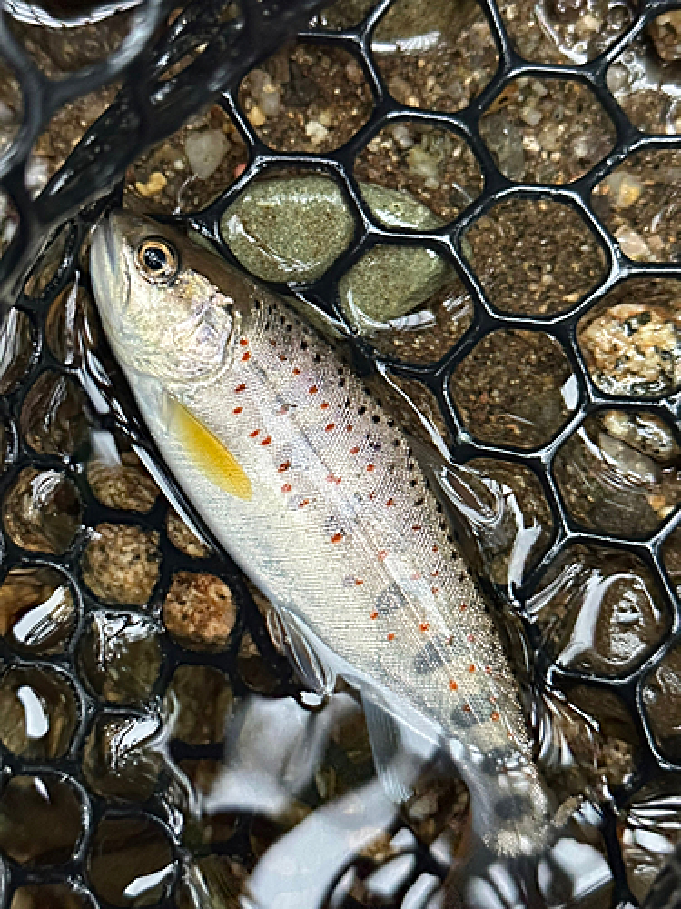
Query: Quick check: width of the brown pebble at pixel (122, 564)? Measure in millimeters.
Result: Approximately 21mm.
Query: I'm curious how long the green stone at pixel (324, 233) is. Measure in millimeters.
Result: Approximately 60mm.
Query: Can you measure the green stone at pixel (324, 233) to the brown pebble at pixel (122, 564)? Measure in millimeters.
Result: Approximately 104mm.
